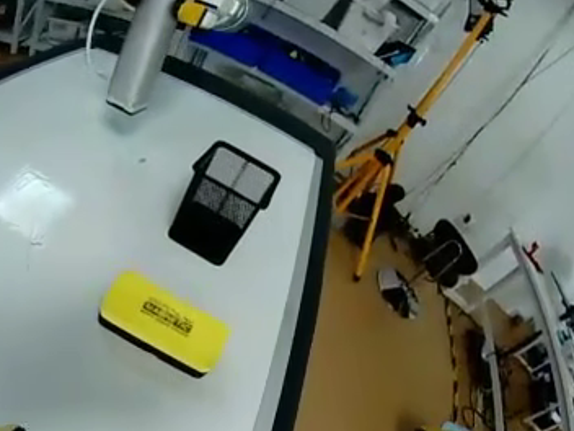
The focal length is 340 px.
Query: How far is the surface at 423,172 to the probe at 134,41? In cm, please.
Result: approx 252.1cm
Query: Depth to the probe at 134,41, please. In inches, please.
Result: Close to 12.9in.
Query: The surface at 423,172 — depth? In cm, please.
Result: It's 252.8cm away.
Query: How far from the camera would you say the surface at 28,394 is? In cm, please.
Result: 17.5cm.
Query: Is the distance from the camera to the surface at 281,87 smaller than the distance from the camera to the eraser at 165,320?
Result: nope
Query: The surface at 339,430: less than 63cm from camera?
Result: nope
